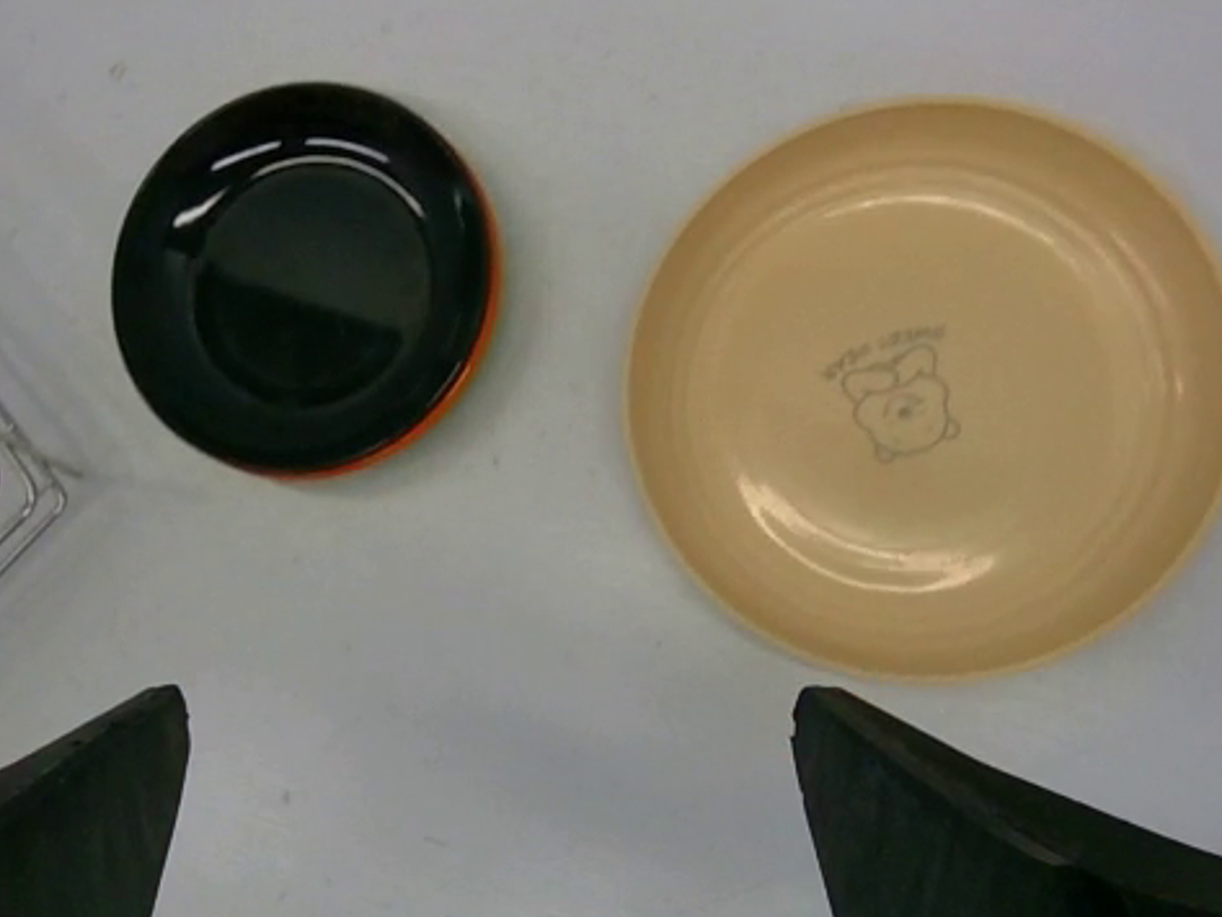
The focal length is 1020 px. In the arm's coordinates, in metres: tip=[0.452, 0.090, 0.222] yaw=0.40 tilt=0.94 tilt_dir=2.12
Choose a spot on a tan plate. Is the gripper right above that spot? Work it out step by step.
Tan plate: at (939, 381)
Going straight down, the gripper lands at: (617, 665)
Offset right in the picture ≈ 0.116 m
Offset up in the picture ≈ 0.099 m
Picture right, in the arm's axes = (cos(yaw), sin(yaw)) = (cos(0.40), sin(0.40)) = (0.921, 0.389)
Picture up, in the arm's axes = (-sin(yaw), cos(yaw)) = (-0.389, 0.921)
Move = offset right · picture right + offset up · picture up = 0.116 · (0.921, 0.389) + 0.099 · (-0.389, 0.921) = (0.068, 0.136) m
New position = tip + move = (0.452, 0.090) + (0.068, 0.136) = (0.520, 0.226) m
Length of the move = √(0.068² + 0.136²) = 0.152 m
Lined up (within 0.02 m)? 0.152 ≥ 0.02, so no
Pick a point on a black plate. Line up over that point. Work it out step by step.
Black plate: at (306, 277)
Going straight down, the gripper lands at: (617, 665)
Offset right in the picture ≈ -0.115 m
Offset up in the picture ≈ 0.151 m
Picture right, in the arm's axes = (cos(yaw), sin(yaw)) = (cos(0.40), sin(0.40)) = (0.921, 0.389)
Picture up, in the arm's axes = (-sin(yaw), cos(yaw)) = (-0.389, 0.921)
Move = offset right · picture right + offset up · picture up = -0.115 · (0.921, 0.389) + 0.151 · (-0.389, 0.921) = (-0.165, 0.094) m
New position = tip + move = (0.452, 0.090) + (-0.165, 0.094) = (0.287, 0.184) m
Length of the move = √((-0.165)² + 0.094²) = 0.190 m
Lined up to begin with (within 0.02 m)? 0.190 ≥ 0.02, so no
